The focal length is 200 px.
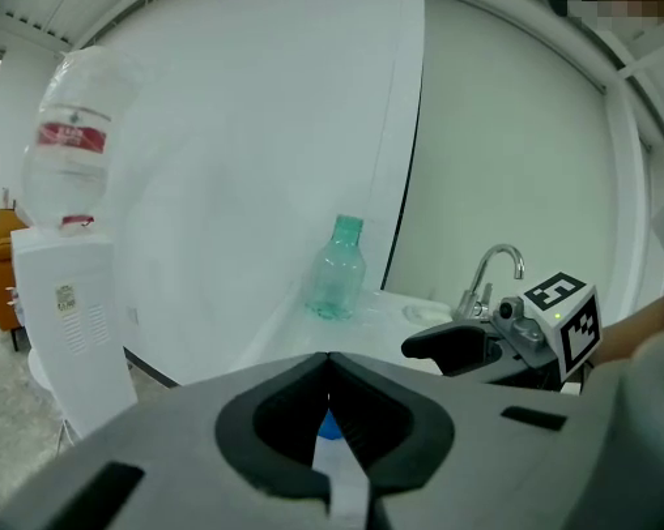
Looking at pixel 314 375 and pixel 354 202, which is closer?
pixel 314 375

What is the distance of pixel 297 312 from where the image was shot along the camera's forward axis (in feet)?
1.425

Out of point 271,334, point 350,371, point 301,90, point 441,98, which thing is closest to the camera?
point 350,371

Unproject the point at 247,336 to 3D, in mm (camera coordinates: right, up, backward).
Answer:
(-307, -264, -669)

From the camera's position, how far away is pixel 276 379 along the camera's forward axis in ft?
0.252

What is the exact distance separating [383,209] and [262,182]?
388 mm

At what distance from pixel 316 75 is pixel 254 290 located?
2.515ft

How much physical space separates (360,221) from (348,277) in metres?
0.132

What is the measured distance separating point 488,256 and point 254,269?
0.712 metres

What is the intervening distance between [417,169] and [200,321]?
1.017m

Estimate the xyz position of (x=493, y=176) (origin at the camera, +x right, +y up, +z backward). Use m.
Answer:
(0.650, 0.347, -0.622)

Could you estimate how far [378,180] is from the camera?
0.542m

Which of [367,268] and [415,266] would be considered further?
[415,266]

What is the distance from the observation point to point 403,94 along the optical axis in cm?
48.5

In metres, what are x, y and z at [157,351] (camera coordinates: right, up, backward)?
(-0.877, -0.451, -0.754)

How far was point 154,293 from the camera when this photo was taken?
69.4cm

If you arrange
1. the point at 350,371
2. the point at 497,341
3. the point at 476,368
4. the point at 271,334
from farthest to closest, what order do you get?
the point at 271,334 > the point at 497,341 > the point at 476,368 > the point at 350,371

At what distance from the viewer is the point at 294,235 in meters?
0.592

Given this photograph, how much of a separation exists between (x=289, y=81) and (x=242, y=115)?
201 mm

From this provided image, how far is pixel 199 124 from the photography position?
0.558m

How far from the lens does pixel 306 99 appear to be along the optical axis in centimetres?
51.6

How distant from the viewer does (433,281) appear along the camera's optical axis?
27.66 inches

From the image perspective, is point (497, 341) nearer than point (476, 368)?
No
